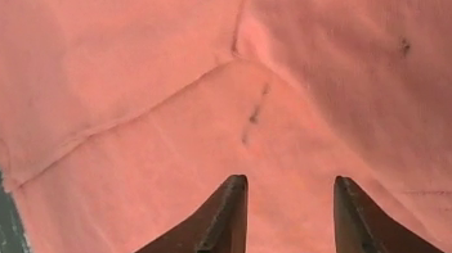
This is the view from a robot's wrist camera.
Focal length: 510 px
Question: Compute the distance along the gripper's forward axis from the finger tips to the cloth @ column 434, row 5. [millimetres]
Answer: 54

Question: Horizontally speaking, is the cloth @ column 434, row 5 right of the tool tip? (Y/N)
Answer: Y.

